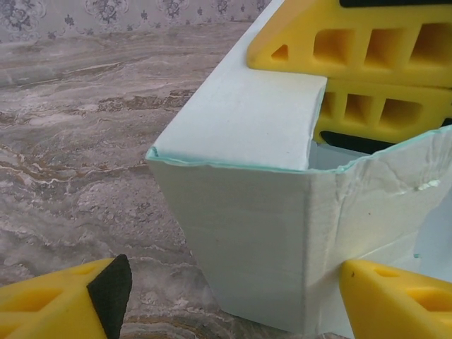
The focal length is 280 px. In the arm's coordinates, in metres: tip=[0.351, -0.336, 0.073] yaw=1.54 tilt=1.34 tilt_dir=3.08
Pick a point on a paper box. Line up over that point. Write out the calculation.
Paper box: pixel (272, 207)
Going straight down, the gripper lands at: (233, 274)
Offset right in the picture ≈ 0.003 m
Offset up in the picture ≈ -0.006 m (measured in the arm's xy plane; from this camera angle, the point appears above the landing spot)
Picture right, in the arm's axes = (cos(yaw), sin(yaw)) = (cos(1.54), sin(1.54)) = (0.031, 1.000)
Picture up, in the arm's axes = (-sin(yaw), cos(yaw)) = (-1.000, 0.031)
Move = offset right × picture right + offset up × picture up = 0.003 × (0.031, 1.000) + (-0.006) × (-1.000, 0.031) = (0.006, 0.003) m
Goal = tip + move = (0.351, -0.336) + (0.006, 0.003) = (0.357, -0.333) m
Length of the move = √(0.006² + 0.003²) = 0.007 m
Already lined up (within 0.02 m)? 0.007 < 0.02, so yes
